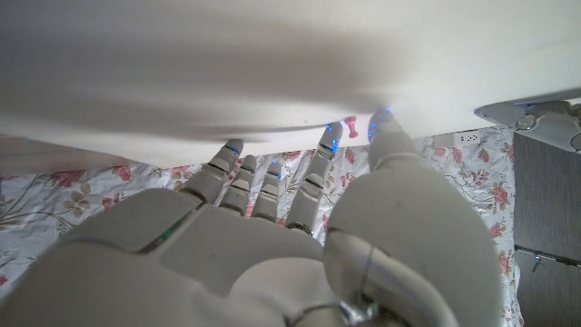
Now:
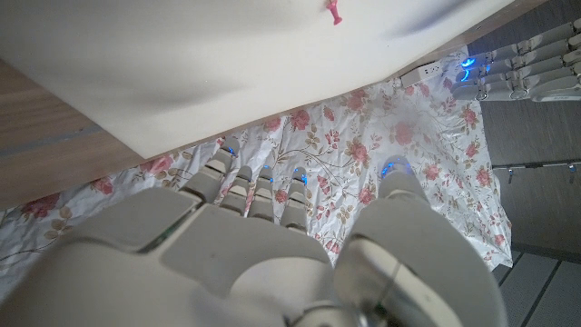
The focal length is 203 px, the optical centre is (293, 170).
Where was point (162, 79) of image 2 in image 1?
[181, 141]
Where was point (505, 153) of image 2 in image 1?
[535, 237]
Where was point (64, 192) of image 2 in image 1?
[90, 169]
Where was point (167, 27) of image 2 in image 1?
[188, 125]
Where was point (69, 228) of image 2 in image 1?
[85, 203]
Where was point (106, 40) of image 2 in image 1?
[131, 129]
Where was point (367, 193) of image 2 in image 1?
hidden
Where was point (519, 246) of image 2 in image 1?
out of view
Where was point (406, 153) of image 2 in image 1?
hidden
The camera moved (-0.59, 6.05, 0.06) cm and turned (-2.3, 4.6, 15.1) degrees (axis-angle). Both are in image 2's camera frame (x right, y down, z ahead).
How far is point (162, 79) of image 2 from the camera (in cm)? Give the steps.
In image 1: (181, 141)
Lens distortion: small, but non-square pixels can throw off triangulation
Estimated depth ~ 15.1 cm
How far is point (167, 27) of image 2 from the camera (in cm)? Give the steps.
In image 1: (188, 125)
Lens distortion: small, but non-square pixels can throw off triangulation
Estimated depth ~ 10.9 cm
